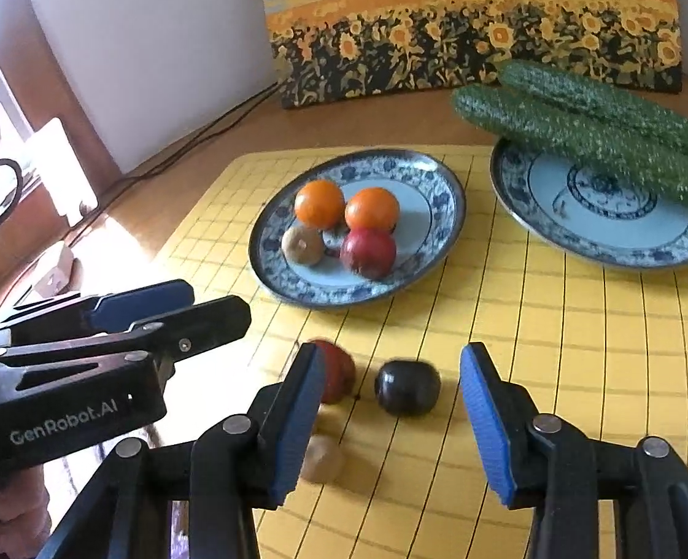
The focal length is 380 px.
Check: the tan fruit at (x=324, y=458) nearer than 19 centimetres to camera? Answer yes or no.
Yes

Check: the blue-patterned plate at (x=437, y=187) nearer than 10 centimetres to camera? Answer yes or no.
No

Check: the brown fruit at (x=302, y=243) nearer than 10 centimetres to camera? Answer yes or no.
No

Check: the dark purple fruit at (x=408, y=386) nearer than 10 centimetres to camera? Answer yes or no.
No

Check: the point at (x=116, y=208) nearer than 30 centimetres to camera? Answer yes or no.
No

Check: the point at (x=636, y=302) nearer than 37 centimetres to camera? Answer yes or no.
Yes

